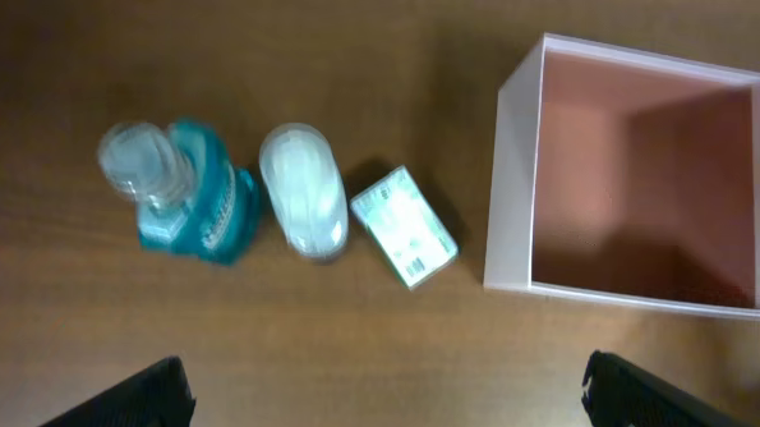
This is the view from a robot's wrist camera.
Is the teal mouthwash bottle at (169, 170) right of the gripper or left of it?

left

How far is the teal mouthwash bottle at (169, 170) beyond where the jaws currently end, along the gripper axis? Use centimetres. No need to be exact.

12

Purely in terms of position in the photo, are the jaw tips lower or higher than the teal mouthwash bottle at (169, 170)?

lower

